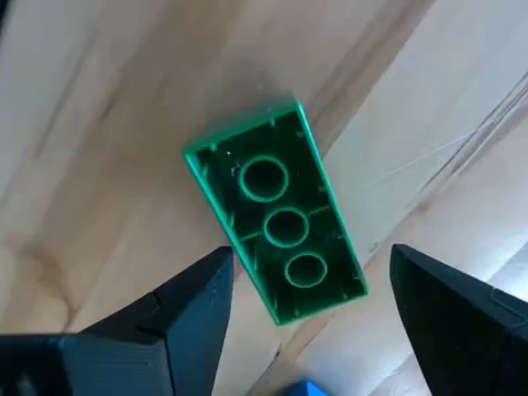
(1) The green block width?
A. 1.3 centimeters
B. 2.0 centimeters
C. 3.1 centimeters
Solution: C.
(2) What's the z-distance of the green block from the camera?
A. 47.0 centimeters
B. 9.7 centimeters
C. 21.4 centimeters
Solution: B.
